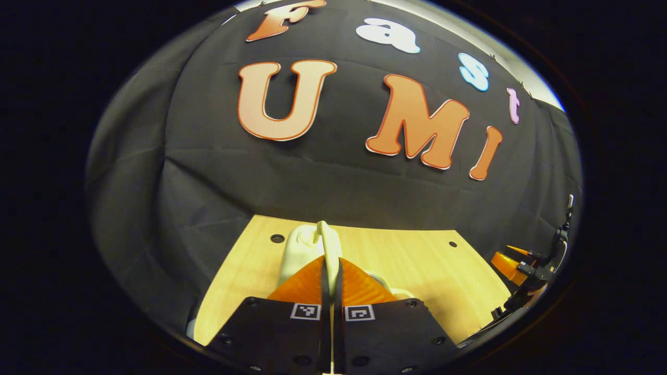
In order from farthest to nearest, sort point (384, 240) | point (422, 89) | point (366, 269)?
point (384, 240)
point (366, 269)
point (422, 89)

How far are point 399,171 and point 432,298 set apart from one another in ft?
1.735

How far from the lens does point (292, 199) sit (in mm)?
624

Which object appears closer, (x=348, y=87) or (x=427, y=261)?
(x=348, y=87)

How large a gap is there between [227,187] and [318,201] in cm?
38.1

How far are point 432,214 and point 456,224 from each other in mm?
233

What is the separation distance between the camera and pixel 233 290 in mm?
316

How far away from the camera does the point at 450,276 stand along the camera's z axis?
1.484 ft

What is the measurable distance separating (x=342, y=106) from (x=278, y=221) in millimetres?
587

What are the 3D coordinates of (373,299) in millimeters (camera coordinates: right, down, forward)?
(24, 72, 75)

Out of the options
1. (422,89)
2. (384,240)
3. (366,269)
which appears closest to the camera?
(422,89)

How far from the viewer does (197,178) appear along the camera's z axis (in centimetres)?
53.6

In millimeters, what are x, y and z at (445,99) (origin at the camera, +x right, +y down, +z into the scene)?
(391, -357, 392)

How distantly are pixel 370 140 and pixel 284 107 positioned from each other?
29.2 centimetres

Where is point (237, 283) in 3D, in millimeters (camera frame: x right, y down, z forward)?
(-268, 298, 348)

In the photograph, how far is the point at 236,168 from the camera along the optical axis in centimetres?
54.1

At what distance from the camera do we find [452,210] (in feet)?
2.149

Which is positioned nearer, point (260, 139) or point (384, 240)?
point (260, 139)

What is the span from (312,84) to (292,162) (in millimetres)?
294

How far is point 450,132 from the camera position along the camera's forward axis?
1.506 feet

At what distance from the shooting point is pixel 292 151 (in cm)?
51.4

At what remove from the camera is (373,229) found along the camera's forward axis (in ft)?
2.455

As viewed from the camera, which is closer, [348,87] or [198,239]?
[348,87]
